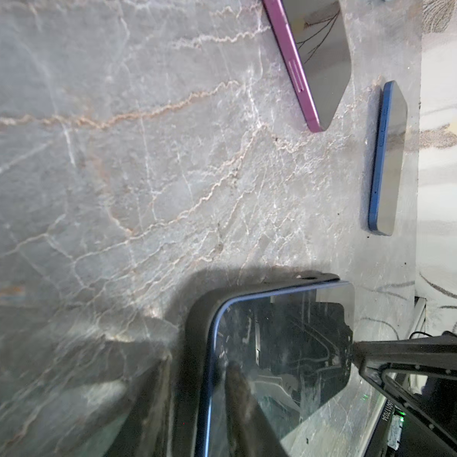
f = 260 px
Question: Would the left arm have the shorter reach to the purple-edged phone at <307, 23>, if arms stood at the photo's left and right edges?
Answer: No

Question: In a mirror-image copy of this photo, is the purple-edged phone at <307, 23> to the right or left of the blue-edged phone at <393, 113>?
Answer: Right

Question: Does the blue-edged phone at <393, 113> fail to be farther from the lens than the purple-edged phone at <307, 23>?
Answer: No

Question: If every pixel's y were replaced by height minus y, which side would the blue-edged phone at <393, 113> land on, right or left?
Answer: Right

